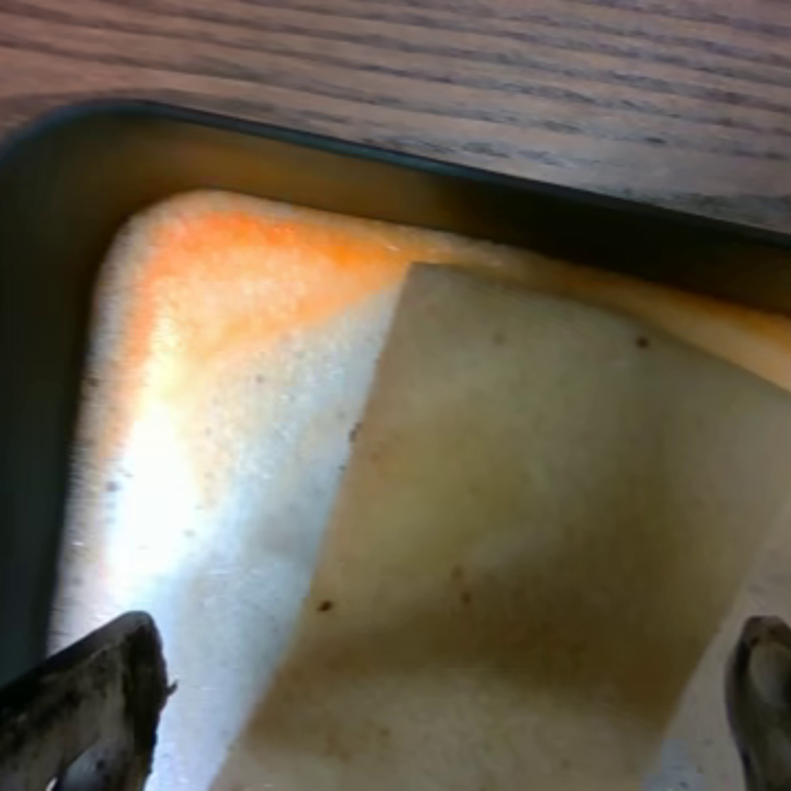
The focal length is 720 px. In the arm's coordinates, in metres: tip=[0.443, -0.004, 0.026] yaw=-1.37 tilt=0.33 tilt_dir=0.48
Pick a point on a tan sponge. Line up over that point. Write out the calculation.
Tan sponge: at (541, 528)
Where the gripper would land: (452, 611)
Gap right in the picture ≈ 0.013 m
Gap up in the picture ≈ 0.014 m
Picture right, in the arm's axes = (cos(yaw), sin(yaw)) = (cos(-1.37), sin(-1.37)) = (0.199, -0.980)
Picture up, in the arm's axes = (-sin(yaw), cos(yaw)) = (0.980, 0.199)
Move = gap right · picture right + gap up · picture up = 0.013 · (0.199, -0.980) + 0.014 · (0.980, 0.199) = (0.016, -0.010) m
Goal = tip + move = (0.443, -0.004) + (0.016, -0.010) = (0.459, -0.014) m
Distance to move = √(0.016² + (-0.010)²) = 0.019 m
Already lined up (within 0.02 m)? 0.019 < 0.02, so yes
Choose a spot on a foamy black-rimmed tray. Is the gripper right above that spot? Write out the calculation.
Foamy black-rimmed tray: at (9, 330)
Where the gripper would land: (452, 611)
Gap right in the picture ≈ -0.061 m
Gap up in the picture ≈ 0.043 m
Picture right, in the arm's axes = (cos(yaw), sin(yaw)) = (cos(-1.37), sin(-1.37)) = (0.199, -0.980)
Picture up, in the arm's axes = (-sin(yaw), cos(yaw)) = (0.980, 0.199)
Move = gap right · picture right + gap up · picture up = -0.061 · (0.199, -0.980) + 0.043 · (0.980, 0.199) = (0.030, 0.068) m
Goal = tip + move = (0.443, -0.004) + (0.030, 0.068) = (0.473, 0.064) m
Distance to move = √(0.030² + 0.068²) = 0.074 m
Lined up (within 0.02 m)? 0.074 ≥ 0.02, so no
